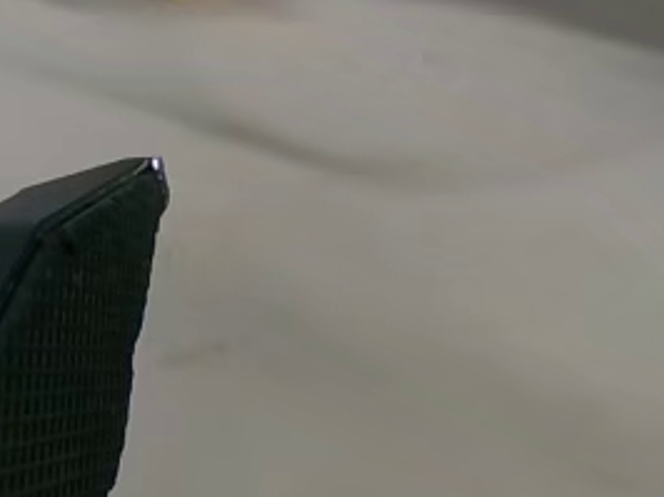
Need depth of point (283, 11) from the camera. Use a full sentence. The range from the camera to point (283, 11) is 311 mm.
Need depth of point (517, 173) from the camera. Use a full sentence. The range from the camera to point (517, 173) is 239 mm.
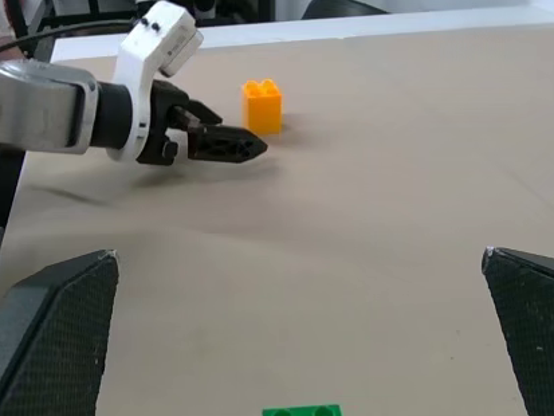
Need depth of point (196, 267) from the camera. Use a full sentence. The range from the camera to point (196, 267) is 329 mm.
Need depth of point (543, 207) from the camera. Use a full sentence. The range from the camera to point (543, 207) is 394 mm.
